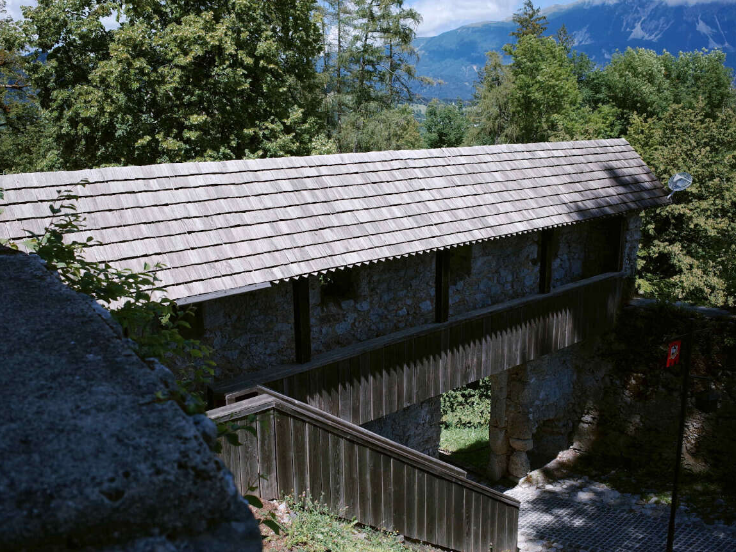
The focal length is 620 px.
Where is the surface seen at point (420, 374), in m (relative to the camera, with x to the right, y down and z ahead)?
(0.71, 1.31, 8.26)

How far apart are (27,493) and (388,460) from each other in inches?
196

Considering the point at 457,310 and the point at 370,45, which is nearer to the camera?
the point at 457,310

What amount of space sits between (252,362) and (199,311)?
37.5 inches

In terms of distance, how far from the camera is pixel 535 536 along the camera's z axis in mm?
10406

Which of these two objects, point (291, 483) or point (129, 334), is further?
point (291, 483)

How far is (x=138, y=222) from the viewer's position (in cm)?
600

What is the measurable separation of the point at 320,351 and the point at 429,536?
248 centimetres

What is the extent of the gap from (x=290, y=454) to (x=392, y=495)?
1327 millimetres

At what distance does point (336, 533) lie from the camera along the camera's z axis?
5.22 metres

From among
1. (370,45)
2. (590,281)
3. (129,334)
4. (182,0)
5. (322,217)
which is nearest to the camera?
(129,334)

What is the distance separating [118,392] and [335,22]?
3108 cm

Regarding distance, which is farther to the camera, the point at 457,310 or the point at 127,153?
the point at 127,153

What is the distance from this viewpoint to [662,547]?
9.90 metres

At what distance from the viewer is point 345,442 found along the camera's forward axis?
18.9 feet

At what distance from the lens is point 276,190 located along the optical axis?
716 cm

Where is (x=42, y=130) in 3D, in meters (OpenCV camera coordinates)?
(-10.88, -4.87, 20.67)

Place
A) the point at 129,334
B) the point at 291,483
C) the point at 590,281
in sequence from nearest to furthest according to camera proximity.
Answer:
the point at 129,334
the point at 291,483
the point at 590,281

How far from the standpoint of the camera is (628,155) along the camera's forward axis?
12141 mm

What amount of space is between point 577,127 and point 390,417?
23.1 metres

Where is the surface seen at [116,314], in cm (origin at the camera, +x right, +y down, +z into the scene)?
(-119, 18, 292)

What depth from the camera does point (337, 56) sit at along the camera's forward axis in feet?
97.8

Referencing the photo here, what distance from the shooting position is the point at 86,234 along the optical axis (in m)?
5.62
